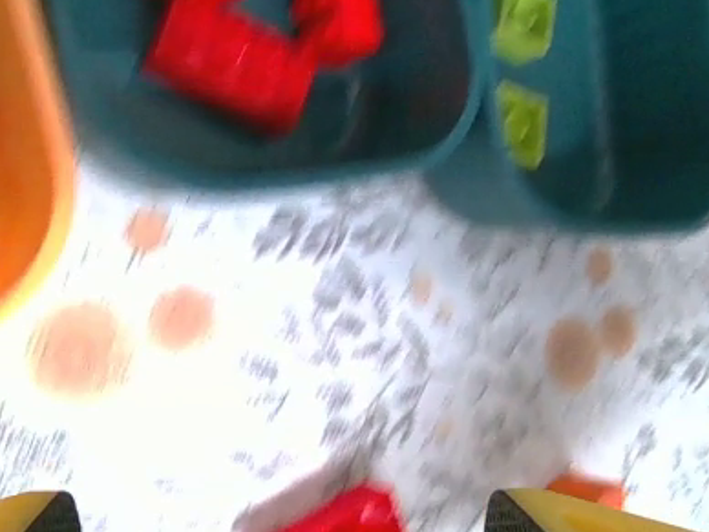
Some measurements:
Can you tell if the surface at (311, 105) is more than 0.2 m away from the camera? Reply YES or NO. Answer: YES
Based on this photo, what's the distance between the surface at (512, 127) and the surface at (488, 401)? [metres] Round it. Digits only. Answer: 0.13
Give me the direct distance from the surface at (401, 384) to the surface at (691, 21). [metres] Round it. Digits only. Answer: 0.24
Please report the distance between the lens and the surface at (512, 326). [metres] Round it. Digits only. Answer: 0.38
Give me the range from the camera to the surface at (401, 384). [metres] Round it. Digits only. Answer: 0.33
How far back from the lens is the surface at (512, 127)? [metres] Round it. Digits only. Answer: 0.35
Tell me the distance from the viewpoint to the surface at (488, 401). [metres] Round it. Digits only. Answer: 0.36
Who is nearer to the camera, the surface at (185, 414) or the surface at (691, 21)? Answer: surface at (185, 414)
